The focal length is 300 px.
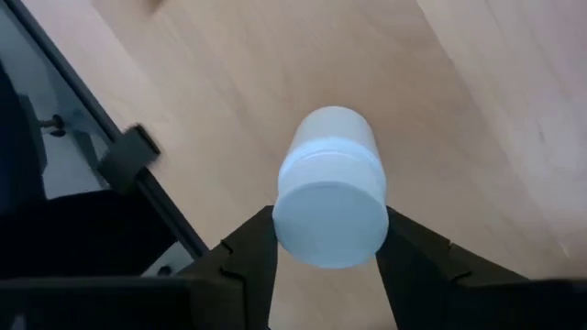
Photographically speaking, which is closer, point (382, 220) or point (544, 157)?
point (382, 220)

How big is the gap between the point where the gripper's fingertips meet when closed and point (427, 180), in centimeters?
6.9

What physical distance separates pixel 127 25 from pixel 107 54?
0.025m

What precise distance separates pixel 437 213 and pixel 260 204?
0.331ft

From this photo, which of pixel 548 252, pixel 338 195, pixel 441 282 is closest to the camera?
pixel 441 282

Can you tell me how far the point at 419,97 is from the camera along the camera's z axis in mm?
137

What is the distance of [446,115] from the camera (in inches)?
5.34

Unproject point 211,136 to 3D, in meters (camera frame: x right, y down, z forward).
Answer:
(-0.051, -0.018, 0.179)

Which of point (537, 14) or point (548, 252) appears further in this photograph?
point (548, 252)

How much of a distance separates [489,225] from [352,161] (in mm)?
99

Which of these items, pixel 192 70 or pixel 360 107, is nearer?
pixel 360 107

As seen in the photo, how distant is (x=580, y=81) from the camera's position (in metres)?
0.117

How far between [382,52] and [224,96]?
0.088 m

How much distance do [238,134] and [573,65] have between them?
0.156 metres

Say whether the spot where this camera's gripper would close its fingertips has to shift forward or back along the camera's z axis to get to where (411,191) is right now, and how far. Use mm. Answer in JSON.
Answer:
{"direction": "forward", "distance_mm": 43}

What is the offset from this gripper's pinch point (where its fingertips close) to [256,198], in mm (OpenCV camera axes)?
(-35, 2, 75)

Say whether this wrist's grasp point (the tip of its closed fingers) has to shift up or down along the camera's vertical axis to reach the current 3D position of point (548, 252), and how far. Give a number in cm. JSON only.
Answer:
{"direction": "down", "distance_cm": 2.3}

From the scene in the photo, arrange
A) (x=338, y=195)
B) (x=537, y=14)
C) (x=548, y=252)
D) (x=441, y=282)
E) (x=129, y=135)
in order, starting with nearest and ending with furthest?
(x=441, y=282) < (x=338, y=195) < (x=537, y=14) < (x=548, y=252) < (x=129, y=135)

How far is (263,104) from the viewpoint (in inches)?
6.38

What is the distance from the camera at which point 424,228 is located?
8.5 cm

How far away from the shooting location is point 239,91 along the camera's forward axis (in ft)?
0.538

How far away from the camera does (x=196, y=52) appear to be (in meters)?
0.165

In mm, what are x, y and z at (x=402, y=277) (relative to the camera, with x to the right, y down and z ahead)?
(29, 30, 80)

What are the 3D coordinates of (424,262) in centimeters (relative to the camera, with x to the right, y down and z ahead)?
(3.0, 2.2, 6.8)

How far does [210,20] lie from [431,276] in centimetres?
15.6

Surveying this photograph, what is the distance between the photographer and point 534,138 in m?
0.128

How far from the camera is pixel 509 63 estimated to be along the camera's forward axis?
0.400ft
